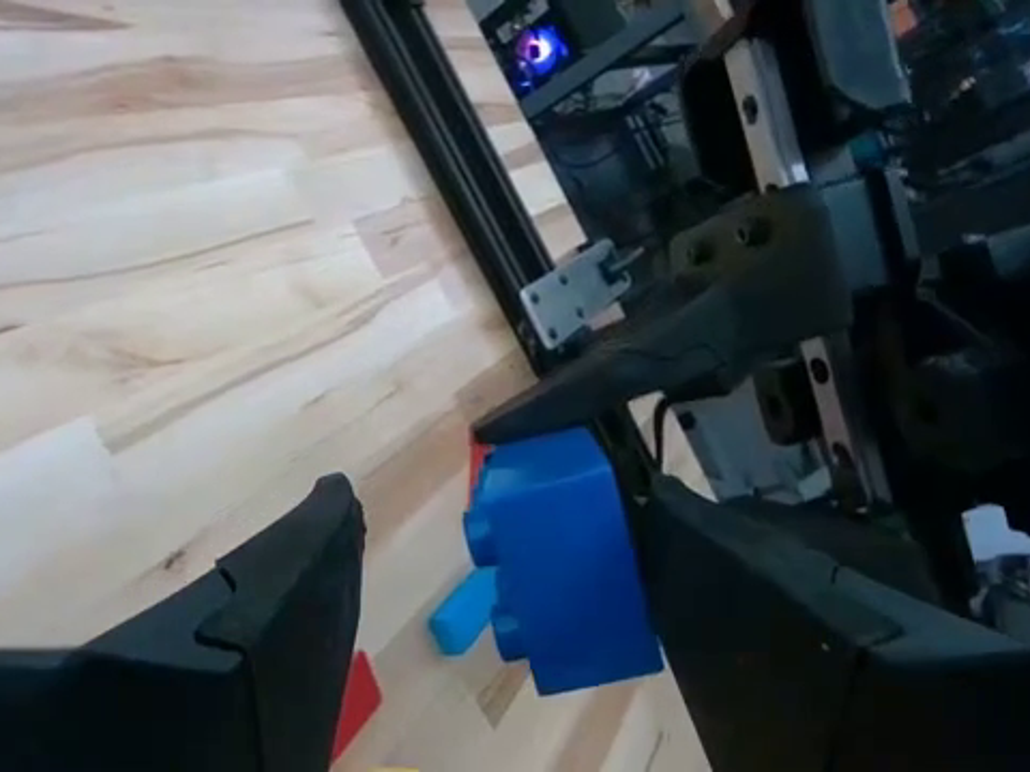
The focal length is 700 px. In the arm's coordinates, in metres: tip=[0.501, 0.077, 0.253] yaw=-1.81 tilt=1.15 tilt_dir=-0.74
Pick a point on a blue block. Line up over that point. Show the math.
Blue block: pixel (543, 517)
Where the gripper would land: (497, 512)
Offset right in the image ~ 0.000 m
Offset up in the image ~ -0.004 m
Image right, in the arm's axes = (cos(yaw), sin(yaw)) = (cos(-1.81), sin(-1.81)) = (-0.237, -0.972)
Image up, in the arm's axes = (-sin(yaw), cos(yaw)) = (0.972, -0.237)
Move = offset right * image right + offset up * image up = 0.000 * (-0.237, -0.972) + (-0.004) * (0.972, -0.237) = (-0.004, 0.001) m
Goal = tip + move = (0.501, 0.077) + (-0.004, 0.001) = (0.497, 0.078) m
Length of the move = sqrt((-0.004)**2 + 0.001**2) = 0.004 m
Lined up before the move (within 0.02 m)? 0.004 < 0.02, so yes
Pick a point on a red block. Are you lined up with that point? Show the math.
Red block: pixel (363, 698)
Where the gripper would land: (497, 512)
Offset right in the image ~ 0.161 m (measured in the arm's xy plane; from this camera angle, the point appears left of the landing spot)
Offset up in the image ~ 0.017 m (measured in the arm's xy plane; from this camera angle, the point appears below the landing spot)
Image right, in the arm's axes = (cos(yaw), sin(yaw)) = (cos(-1.81), sin(-1.81)) = (-0.237, -0.972)
Image up, in the arm's axes = (-sin(yaw), cos(yaw)) = (0.972, -0.237)
Move = offset right * image right + offset up * image up = 0.161 * (-0.237, -0.972) + 0.017 * (0.972, -0.237) = (-0.022, -0.161) m
Goal = tip + move = (0.501, 0.077) + (-0.022, -0.161) = (0.479, -0.084) m
Length of the move = sqrt((-0.022)**2 + (-0.161)**2) = 0.162 m
Lined up (within 0.02 m)? 0.162 >= 0.02, so no
